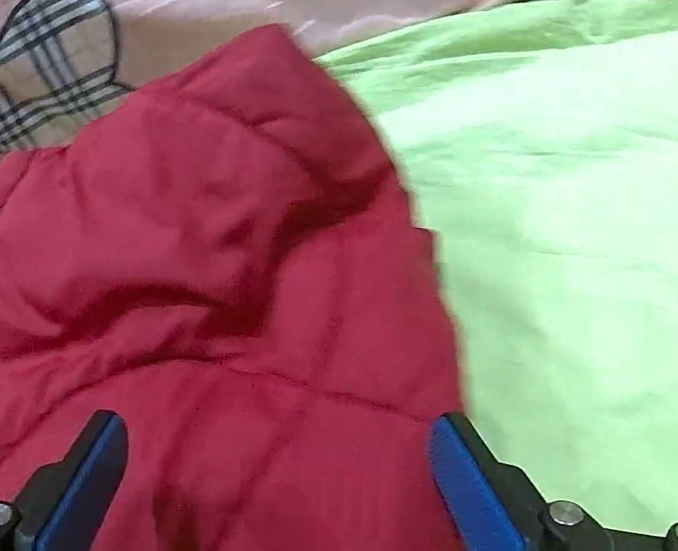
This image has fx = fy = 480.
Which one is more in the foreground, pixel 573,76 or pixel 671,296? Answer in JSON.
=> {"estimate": "pixel 671,296"}
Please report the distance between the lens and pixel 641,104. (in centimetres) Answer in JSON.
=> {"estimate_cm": 24.8}
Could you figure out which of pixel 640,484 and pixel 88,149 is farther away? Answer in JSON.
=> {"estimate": "pixel 88,149"}
